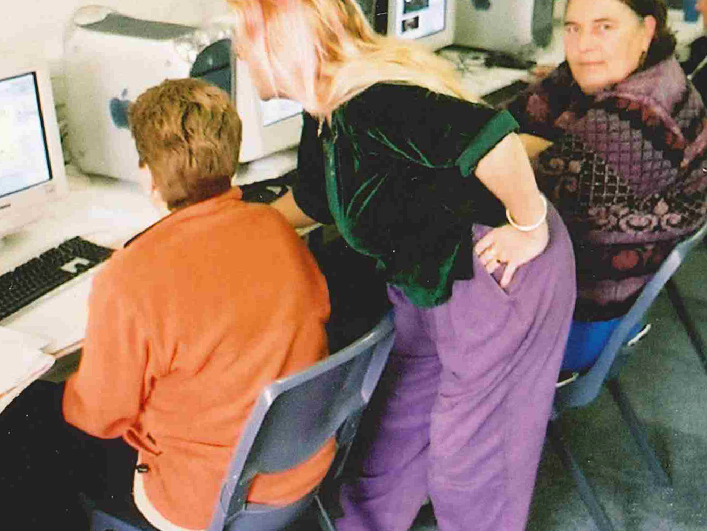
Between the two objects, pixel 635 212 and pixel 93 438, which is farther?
pixel 635 212

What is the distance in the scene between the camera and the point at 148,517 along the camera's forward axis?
1.96 m

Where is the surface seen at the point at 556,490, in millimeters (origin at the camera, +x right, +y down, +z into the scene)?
(506, 568, 2914)

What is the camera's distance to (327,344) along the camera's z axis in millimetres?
2177

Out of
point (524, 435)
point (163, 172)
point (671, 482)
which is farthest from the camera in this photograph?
point (671, 482)

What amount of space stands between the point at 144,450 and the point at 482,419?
2.15 feet

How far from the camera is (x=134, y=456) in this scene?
2.07 m

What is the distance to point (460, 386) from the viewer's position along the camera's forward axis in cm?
217

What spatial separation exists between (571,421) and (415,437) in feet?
2.94

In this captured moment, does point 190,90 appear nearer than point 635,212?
Yes

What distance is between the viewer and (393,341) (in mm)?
2230

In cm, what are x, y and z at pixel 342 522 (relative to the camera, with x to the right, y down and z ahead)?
(-3, 60, 264)

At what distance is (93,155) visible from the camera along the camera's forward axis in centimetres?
284

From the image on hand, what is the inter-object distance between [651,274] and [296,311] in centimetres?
98

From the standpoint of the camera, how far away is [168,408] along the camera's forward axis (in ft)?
6.18

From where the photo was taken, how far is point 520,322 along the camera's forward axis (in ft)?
6.89

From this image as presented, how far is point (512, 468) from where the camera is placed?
2.27 meters

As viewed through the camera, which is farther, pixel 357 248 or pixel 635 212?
pixel 635 212

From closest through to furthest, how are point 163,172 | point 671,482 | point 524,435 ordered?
1. point 163,172
2. point 524,435
3. point 671,482

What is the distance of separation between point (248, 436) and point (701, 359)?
212 centimetres

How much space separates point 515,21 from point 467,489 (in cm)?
227

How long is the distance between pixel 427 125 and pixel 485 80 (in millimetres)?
2082

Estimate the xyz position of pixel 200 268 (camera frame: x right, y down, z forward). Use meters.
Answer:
(-0.24, 0.01, 1.76)
